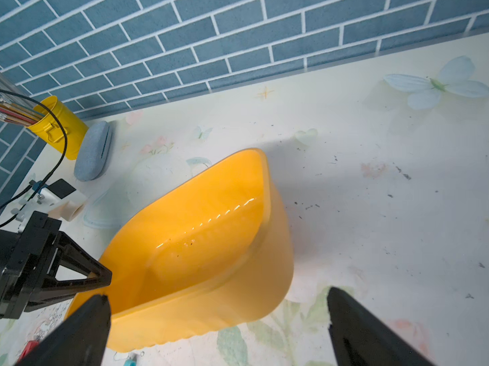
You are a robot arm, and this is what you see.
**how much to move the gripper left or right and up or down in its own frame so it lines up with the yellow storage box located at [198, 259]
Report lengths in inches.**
Left by 0.7 inches and down by 5.2 inches.

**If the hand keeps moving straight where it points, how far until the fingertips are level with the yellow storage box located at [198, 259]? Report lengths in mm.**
About 149 millimetres.

